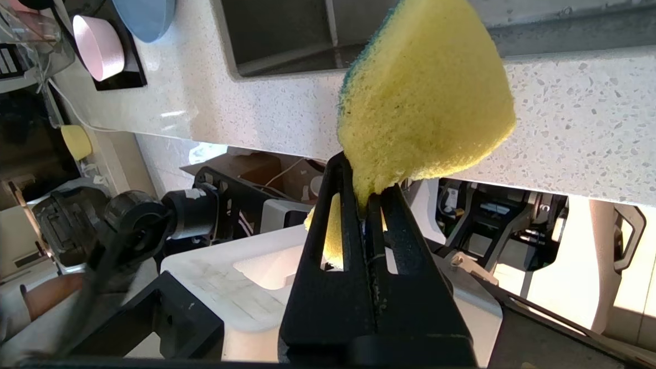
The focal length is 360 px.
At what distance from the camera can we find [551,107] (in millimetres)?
267

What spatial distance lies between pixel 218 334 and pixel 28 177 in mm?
1413

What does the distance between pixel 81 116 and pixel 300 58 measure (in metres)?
0.93

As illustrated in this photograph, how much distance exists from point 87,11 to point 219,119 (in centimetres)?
50.7

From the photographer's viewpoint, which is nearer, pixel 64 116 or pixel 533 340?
pixel 533 340

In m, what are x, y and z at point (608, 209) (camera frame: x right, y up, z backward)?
(0.746, -0.067, -0.946)

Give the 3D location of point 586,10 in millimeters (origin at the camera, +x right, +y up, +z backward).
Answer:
(287, 193, -390)

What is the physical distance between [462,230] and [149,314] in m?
1.08

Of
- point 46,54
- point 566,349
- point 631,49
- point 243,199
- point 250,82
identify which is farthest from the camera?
point 46,54

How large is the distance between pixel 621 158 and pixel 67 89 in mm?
1390

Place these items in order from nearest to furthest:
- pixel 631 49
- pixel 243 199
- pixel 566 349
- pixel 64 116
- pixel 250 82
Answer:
1. pixel 631 49
2. pixel 566 349
3. pixel 250 82
4. pixel 243 199
5. pixel 64 116

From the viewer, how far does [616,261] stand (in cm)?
97.8

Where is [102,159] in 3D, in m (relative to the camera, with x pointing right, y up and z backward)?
(-0.796, 0.089, -1.227)

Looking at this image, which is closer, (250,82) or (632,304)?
(250,82)

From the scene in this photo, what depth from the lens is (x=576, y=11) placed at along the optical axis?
1.298ft

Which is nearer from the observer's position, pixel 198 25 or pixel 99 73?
pixel 198 25

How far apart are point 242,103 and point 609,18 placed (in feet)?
1.45

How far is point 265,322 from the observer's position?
26.7 centimetres

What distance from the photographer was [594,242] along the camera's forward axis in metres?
1.01

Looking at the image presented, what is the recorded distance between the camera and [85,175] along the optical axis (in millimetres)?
1298

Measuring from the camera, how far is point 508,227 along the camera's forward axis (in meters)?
1.12

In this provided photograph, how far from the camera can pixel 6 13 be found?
927 millimetres

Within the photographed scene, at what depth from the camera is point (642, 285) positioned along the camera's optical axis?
1106 mm
